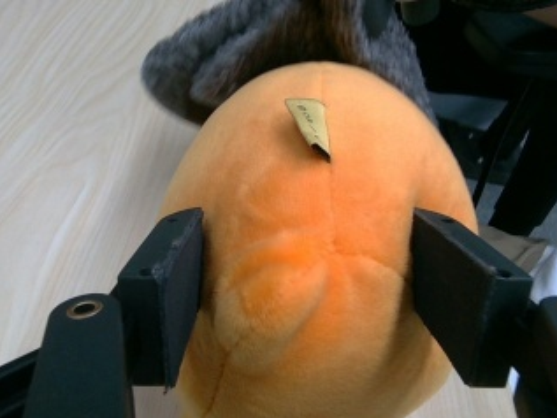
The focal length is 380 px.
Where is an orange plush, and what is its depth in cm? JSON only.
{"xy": [313, 348], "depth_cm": 8.1}
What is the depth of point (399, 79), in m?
0.158
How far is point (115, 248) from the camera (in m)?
0.193
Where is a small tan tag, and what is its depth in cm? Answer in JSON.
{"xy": [304, 108], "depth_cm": 9.5}
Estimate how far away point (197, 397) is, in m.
0.091
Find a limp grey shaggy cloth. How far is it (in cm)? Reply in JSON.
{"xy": [253, 36], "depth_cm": 14.2}
